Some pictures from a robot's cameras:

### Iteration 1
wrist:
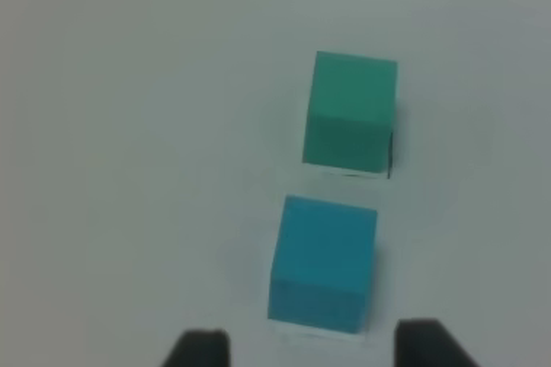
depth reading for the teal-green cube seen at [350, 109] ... 41.4 cm

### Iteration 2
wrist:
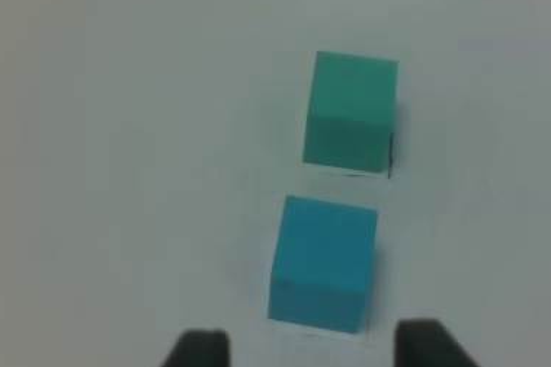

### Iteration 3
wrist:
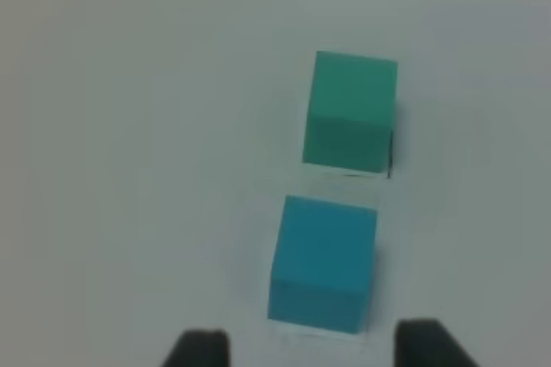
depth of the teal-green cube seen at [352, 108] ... 41.4 cm
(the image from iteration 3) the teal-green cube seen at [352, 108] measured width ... 4.0 cm
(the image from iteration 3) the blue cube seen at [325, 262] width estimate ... 4.0 cm
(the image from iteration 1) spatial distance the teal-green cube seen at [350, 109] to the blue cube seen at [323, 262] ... 8.4 cm
